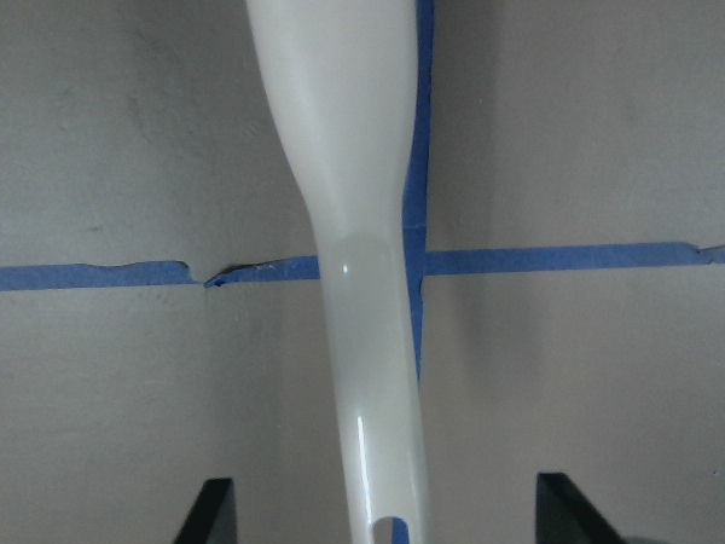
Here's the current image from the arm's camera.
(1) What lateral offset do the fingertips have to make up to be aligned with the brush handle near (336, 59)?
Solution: 13 millimeters to the left
